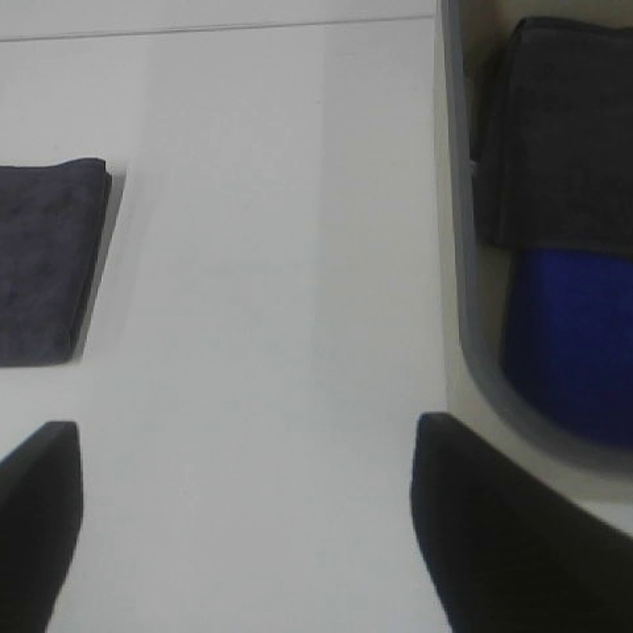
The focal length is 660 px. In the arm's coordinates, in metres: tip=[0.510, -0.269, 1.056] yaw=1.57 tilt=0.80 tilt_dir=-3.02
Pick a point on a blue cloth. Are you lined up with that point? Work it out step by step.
Blue cloth: pixel (584, 331)
Spot straight below the gripper: (292, 559)
Gap right in the picture ~ 0.186 m
Gap up in the picture ~ 0.127 m
Picture right, in the arm's axes = (cos(yaw), sin(yaw)) = (cos(1.57), sin(1.57)) = (0.001, 1.000)
Picture up, in the arm's axes = (-sin(yaw), cos(yaw)) = (-1.000, 0.001)
Move = gap right * picture right + gap up * picture up = 0.186 * (0.001, 1.000) + 0.127 * (-1.000, 0.001) = (-0.127, 0.186) m
Target = tip + move = (0.510, -0.269) + (-0.127, 0.186) = (0.383, -0.083) m
Length of the move = sqrt((-0.127)**2 + 0.186**2) = 0.225 m
Lined up (within 0.02 m)? 0.225 >= 0.02, so no
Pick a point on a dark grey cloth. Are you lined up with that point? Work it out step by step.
Dark grey cloth: pixel (571, 132)
Spot straight below the gripper: (292, 559)
Gap right in the picture ~ 0.204 m
Gap up in the picture ~ 0.271 m
Picture right, in the arm's axes = (cos(yaw), sin(yaw)) = (cos(1.57), sin(1.57)) = (0.001, 1.000)
Picture up, in the arm's axes = (-sin(yaw), cos(yaw)) = (-1.000, 0.001)
Move = gap right * picture right + gap up * picture up = 0.204 * (0.001, 1.000) + 0.271 * (-1.000, 0.001) = (-0.271, 0.204) m
Target = tip + move = (0.510, -0.269) + (-0.271, 0.204) = (0.239, -0.065) m
Length of the move = sqrt((-0.271)**2 + 0.204**2) = 0.339 m
Lined up (within 0.02 m)? 0.339 >= 0.02, so no
